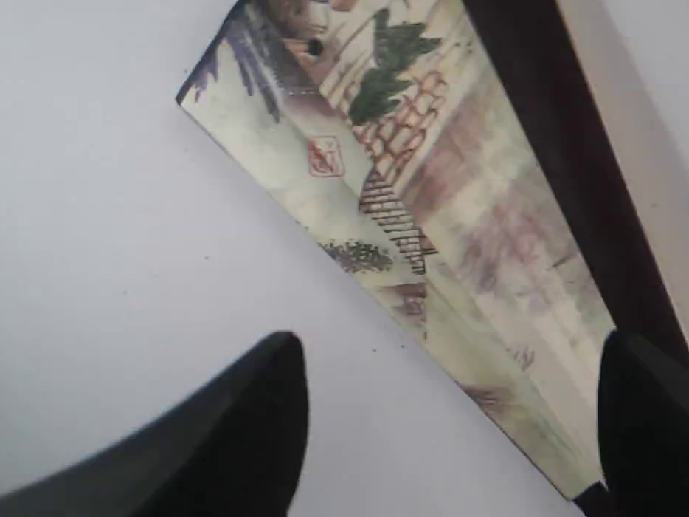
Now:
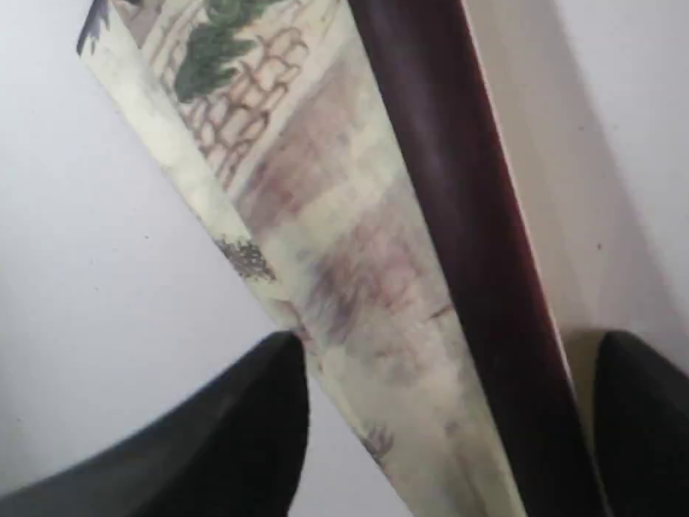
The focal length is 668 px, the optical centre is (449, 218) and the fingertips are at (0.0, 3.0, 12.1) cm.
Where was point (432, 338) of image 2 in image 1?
[554, 281]
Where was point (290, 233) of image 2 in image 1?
[445, 214]
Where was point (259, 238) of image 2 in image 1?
[418, 220]
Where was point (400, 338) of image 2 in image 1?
[532, 282]
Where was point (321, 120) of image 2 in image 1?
[462, 133]
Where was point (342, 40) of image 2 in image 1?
[473, 78]
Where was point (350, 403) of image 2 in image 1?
[500, 333]
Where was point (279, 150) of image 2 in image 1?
[435, 155]
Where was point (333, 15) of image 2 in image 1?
[465, 61]
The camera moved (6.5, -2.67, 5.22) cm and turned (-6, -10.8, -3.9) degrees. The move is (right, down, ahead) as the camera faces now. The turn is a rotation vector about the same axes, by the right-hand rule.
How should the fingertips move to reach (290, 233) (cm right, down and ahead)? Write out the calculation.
Match in image 1: (445, 214)
Lens distortion: small
With the camera's turn undone = (445, 214) rotated by (6, 10.8, 3.9) degrees = (575, 147)
Shift in x = 575 - 290 = 285 px
Pixels from centre = 575 - 449 = 126 px
Depth = (focal length · move right - pixels from centre · move ahead) / shift = (668 · 6.5 - 126 · 5.22) / 285 = (4342 - 657.72) / 285 = 3684.28 / 285 = 12.9 cm
Right of the camera = (x - centre x) · depth / focal length = (290 - 449) · 12.9 / 668 = -3.1 cm
Down from the camera = (y - centre y) · depth / focal length = (233 - 218) · 12.9 / 668 = 0.3 cm
From the fingertips = (right, down, depth) - fingertips = (-3.1, 0.3, 12.9) - (0.0, 3.0, 12.1) = (-3.1, -2.7, 0.8) cm
Between the fingers? no
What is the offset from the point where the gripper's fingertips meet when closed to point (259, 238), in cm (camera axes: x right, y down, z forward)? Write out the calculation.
Match in image 1: (418, 220)
Lens distortion: small
With the camera's turn undone = (418, 220) rotated by (6, 10.8, 3.9) degrees = (547, 152)
Shift in x = 547 - 259 = 288 px
Pixels from centre = 547 - 449 = 98 px
Depth = (focal length · move right - pixels from centre · move ahead) / shift = (668 · 6.5 - 98 · 5.22) / 288 = (4342 - 511.56) / 288 = 3830.44 / 288 = 13.3 cm
Right of the camera = (x - centre x) · depth / focal length = (259 - 449) · 13.3 / 668 = -3.8 cm
Down from the camera = (y - centre y) · depth / focal length = (238 - 218) · 13.3 / 668 = 0.4 cm
From the fingertips = (right, down, depth) - fingertips = (-3.8, 0.4, 13.3) - (0.0, 3.0, 12.1) = (-3.8, -2.6, 1.2) cm
Between the fingers? no
